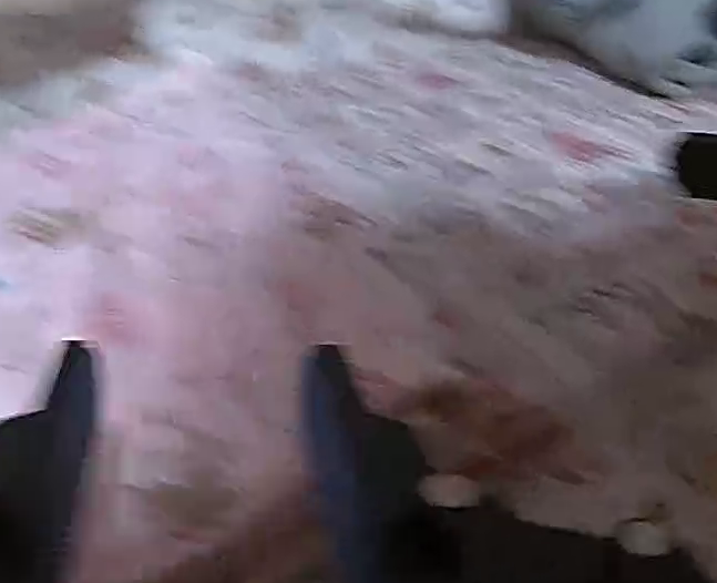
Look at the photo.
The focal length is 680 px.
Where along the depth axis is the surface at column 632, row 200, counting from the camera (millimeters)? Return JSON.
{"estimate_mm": 315}

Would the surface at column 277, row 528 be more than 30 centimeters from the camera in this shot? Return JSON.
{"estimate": false}

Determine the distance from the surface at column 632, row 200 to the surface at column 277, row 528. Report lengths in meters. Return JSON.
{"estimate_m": 0.24}

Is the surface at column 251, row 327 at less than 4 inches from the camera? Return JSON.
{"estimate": false}

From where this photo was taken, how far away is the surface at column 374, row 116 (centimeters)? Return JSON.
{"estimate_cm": 43}

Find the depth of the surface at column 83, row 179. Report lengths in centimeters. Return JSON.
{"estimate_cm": 32}

